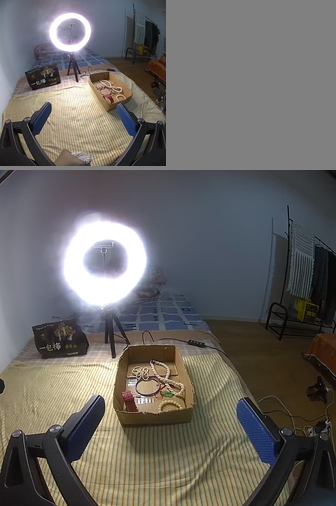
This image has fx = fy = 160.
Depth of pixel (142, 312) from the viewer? Looks like 111.2 cm.
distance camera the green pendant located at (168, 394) It's 40.1 cm away.
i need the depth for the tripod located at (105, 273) 49.0 cm or so.
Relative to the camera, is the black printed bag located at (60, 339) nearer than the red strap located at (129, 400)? no
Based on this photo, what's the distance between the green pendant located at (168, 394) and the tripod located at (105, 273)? Approximately 44.0 cm.
